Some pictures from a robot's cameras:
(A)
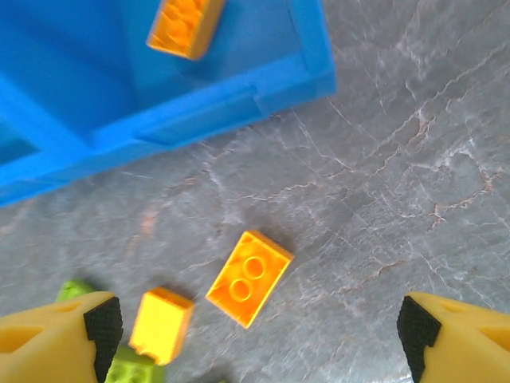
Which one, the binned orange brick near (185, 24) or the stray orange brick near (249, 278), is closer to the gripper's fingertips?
The stray orange brick

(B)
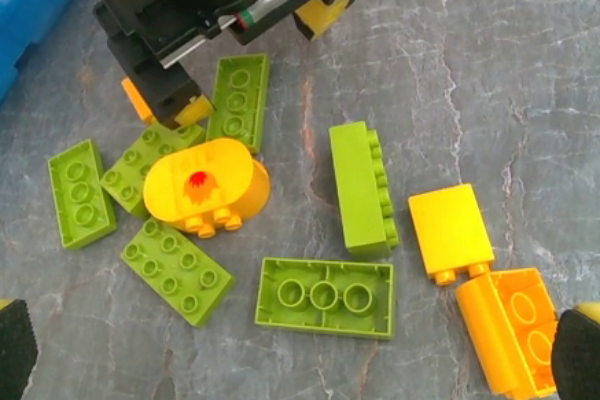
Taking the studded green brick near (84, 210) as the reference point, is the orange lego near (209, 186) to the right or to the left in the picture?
Right

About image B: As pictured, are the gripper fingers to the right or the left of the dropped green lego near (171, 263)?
Right

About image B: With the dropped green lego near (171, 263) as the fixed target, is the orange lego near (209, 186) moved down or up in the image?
Down

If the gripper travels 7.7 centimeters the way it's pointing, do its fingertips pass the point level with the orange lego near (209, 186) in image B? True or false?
False

